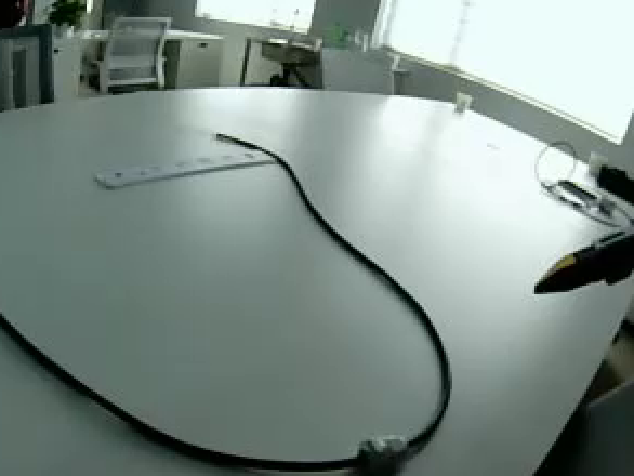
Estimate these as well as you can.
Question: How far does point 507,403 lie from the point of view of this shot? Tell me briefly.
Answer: Roughly 35.1 cm.

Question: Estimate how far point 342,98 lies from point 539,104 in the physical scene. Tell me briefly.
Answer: Somewhere around 158.5 cm.

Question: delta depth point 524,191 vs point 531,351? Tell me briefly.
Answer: Point 524,191 sits 54.3 cm further back.

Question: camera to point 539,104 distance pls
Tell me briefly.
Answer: 243.4 cm, roughly.

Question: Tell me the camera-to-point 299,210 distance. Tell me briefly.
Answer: The depth is 61.3 cm.

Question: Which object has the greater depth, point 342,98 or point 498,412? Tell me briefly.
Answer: Point 342,98 sits farther back.

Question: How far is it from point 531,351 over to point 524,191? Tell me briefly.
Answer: Estimated: 63.9 cm.

